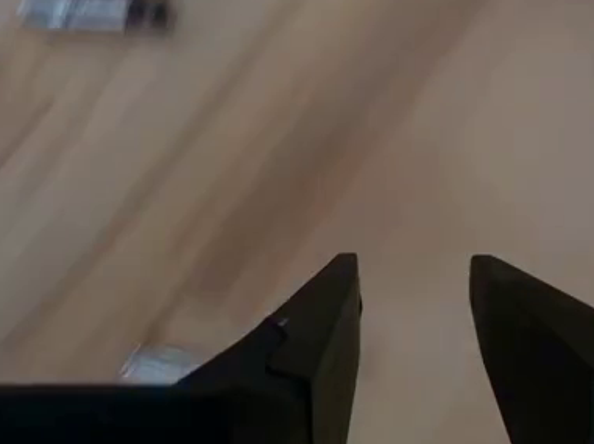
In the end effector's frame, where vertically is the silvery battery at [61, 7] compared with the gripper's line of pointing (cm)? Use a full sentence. According to the wrist camera, the silvery battery at [61, 7] sits relative to the claw's center line at 5.5 centimeters up.
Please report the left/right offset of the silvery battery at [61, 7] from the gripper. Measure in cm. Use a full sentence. The left/right displacement of the silvery battery at [61, 7] relative to the tool tip is 10.2 centimeters to the left.
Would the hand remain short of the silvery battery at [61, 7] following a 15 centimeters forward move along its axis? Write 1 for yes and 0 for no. 0
